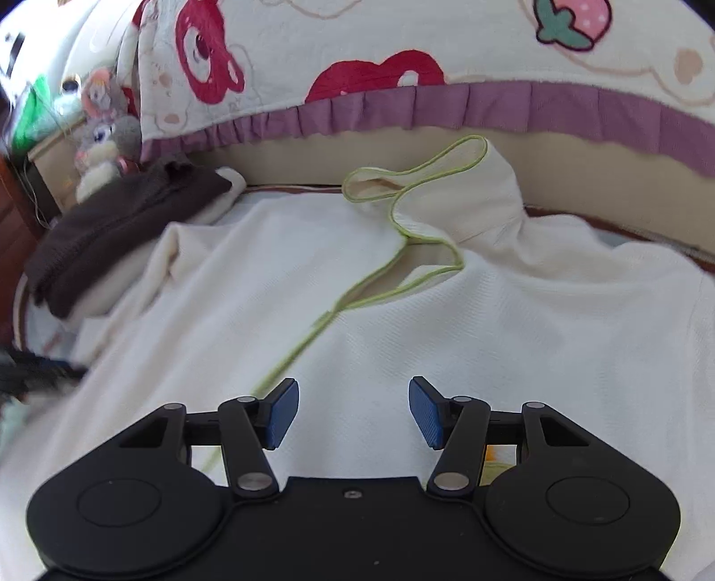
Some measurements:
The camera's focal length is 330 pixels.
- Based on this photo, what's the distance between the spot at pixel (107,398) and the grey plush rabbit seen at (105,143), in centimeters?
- 64.0 centimeters
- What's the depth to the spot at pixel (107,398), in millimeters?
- 238 millimeters
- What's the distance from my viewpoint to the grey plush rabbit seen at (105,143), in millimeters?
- 528 millimeters
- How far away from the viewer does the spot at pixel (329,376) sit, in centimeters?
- 19.3 centimeters
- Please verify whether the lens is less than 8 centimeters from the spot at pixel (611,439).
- nope
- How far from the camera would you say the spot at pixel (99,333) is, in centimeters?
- 32.0 centimeters
